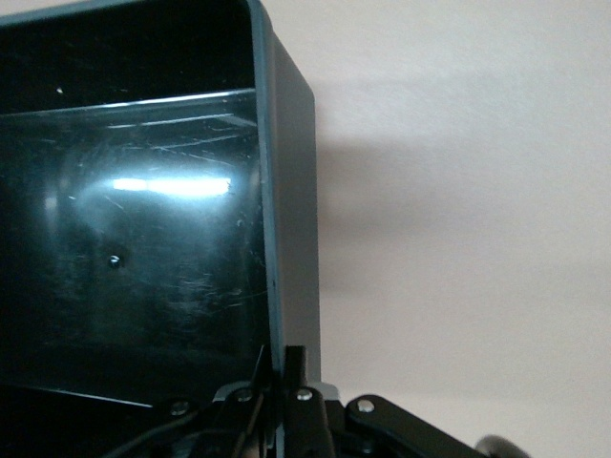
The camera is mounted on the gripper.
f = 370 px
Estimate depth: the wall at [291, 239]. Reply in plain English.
The camera is separated from the wall at [291, 239] by 153 mm.
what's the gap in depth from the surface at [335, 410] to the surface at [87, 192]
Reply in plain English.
Seen from the camera, the surface at [87, 192] lies further off than the surface at [335, 410] by about 153 mm.
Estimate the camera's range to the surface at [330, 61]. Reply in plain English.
The range from the camera to the surface at [330, 61] is 268 mm.
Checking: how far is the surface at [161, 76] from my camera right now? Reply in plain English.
From the lens, the surface at [161, 76] is about 202 mm away.
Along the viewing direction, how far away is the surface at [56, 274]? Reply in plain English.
The camera is separated from the surface at [56, 274] by 289 mm.
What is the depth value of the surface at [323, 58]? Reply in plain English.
The range from the camera to the surface at [323, 58] is 268 mm.
